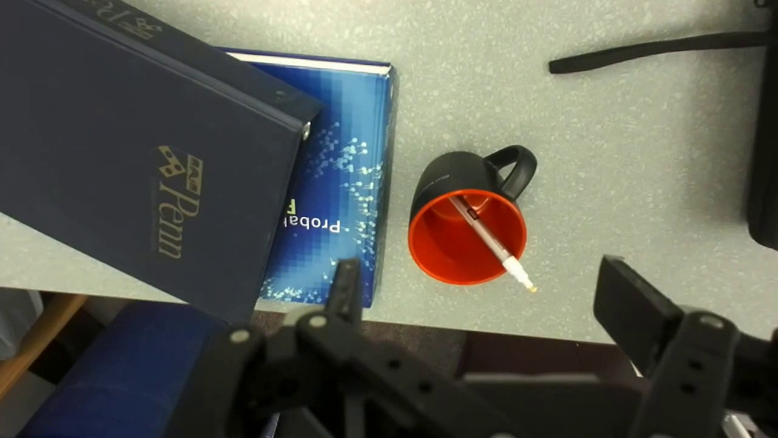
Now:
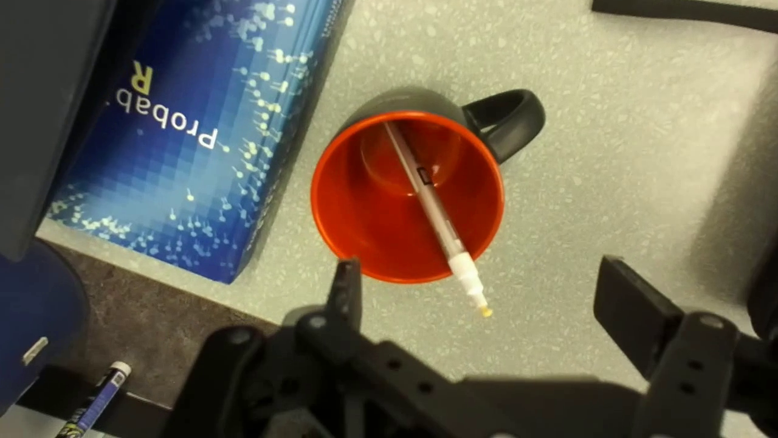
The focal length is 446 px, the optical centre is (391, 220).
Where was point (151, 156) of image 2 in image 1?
[304, 246]
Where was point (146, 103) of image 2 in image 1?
[295, 218]
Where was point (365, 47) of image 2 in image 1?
[410, 139]
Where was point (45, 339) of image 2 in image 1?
hidden
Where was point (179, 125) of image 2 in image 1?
[316, 225]
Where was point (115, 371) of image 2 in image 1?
hidden
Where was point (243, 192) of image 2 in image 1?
[363, 251]
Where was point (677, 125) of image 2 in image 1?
[640, 118]
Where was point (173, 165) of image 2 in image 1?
[318, 247]
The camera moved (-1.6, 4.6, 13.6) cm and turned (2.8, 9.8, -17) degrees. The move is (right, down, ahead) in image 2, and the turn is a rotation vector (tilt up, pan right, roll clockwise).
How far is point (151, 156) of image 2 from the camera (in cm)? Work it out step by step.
In image 1: (304, 246)
Lens distortion: small
Corrected for the turn = (304, 246) rotated by (-2.8, -9.8, 17) degrees = (215, 230)
Shift in y = 230 - 156 = 74 px
Pixels from centre = 230 - 220 = 10 px
Depth = (focal length · move down - pixels from centre · move ahead) / shift = (446 · 4.6 - 10 · 13.6) / 74 = (2051.6 - 136) / 74 = 1915.6 / 74 = 25.9 cm
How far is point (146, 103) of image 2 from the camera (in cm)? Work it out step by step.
In image 1: (295, 218)
Lens distortion: small
Corrected for the turn = (295, 218) rotated by (-2.8, -9.8, 17) degrees = (214, 199)
Shift in y = 199 - 103 = 96 px
Pixels from centre = 199 - 220 = -21 px
Depth = (focal length · move down - pixels from centre · move ahead) / shift = (446 · 4.6 - (-21) · 13.6) / 96 = (2051.6 - (-285.6)) / 96 = 2337.2 / 96 = 24.3 cm
